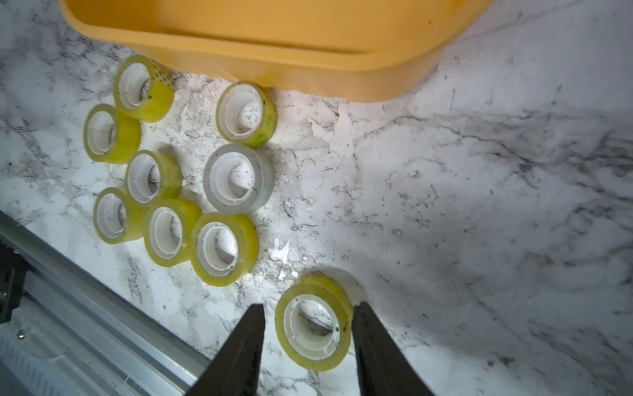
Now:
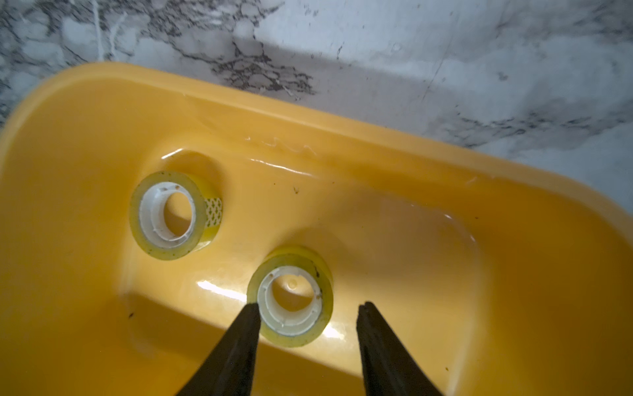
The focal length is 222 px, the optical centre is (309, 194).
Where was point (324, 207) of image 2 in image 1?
out of view
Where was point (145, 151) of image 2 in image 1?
out of view
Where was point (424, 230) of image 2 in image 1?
out of view
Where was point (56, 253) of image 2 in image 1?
out of view
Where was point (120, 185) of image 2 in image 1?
out of view
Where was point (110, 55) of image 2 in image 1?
out of view
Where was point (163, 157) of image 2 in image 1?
out of view
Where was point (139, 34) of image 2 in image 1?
out of view
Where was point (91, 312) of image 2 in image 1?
[142, 20]
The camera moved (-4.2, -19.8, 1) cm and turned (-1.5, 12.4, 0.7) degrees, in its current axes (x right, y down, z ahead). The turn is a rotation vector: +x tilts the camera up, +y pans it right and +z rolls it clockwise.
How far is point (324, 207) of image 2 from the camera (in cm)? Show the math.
Same point in image 1: out of view, so can't triangulate
Depth by eye ≈ 13.6 cm
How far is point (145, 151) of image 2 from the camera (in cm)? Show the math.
Same point in image 1: out of view, so can't triangulate
Depth by eye ≈ 13.5 cm
